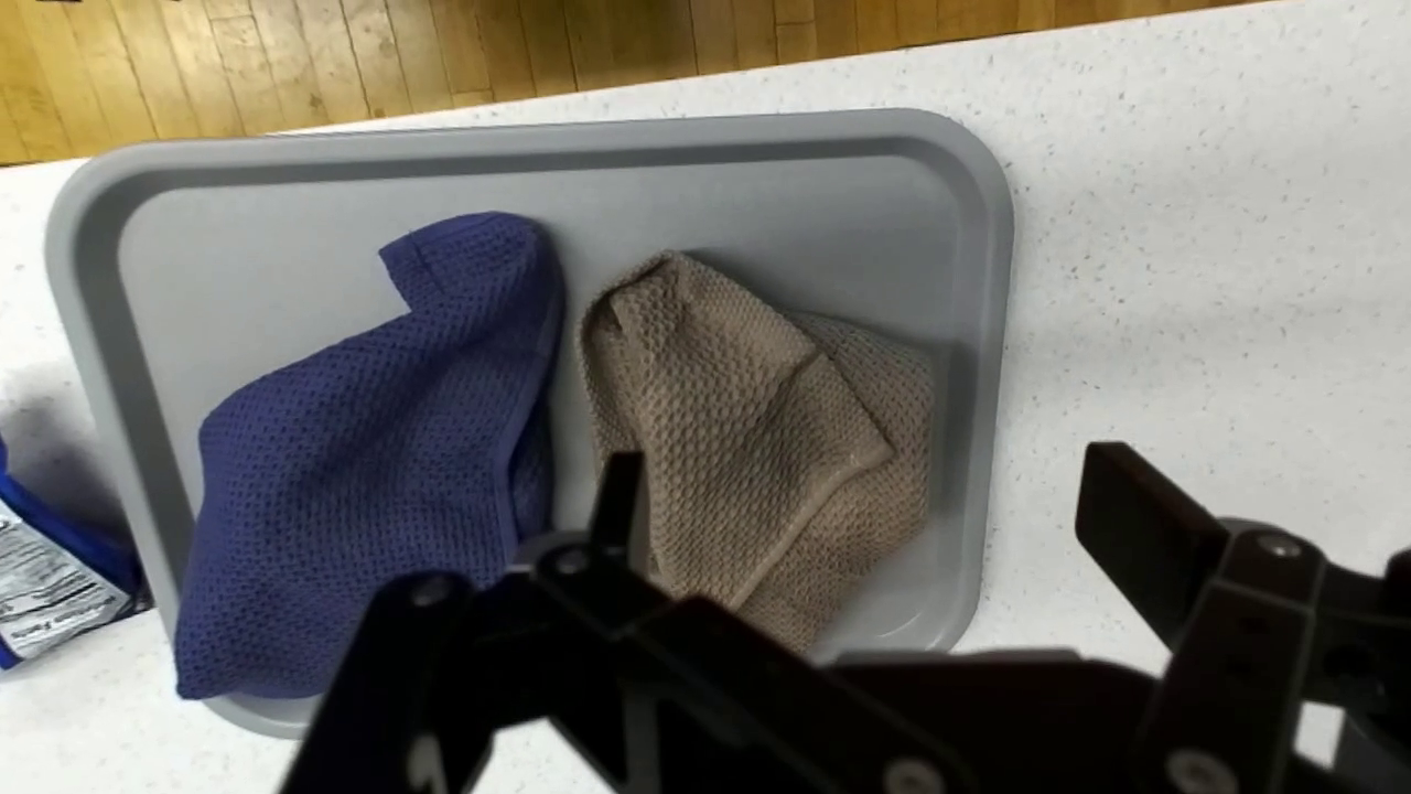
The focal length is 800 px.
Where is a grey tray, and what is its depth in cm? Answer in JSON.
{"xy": [217, 274], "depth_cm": 35.5}
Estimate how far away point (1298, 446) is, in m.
0.44
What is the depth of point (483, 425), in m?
0.36
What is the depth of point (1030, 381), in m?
0.41
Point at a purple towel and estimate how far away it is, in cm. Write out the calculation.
Position in the image: (379, 459)
Edge pixels: (176, 665), (563, 297)
Size in pixels = √((563 - 176)² + (665 - 297)²) = 534 px
Real size ≈ 23.4 cm
Depth = focal length · real size / size in pixels = 800 · 23.4 / 534 = 35.1 cm
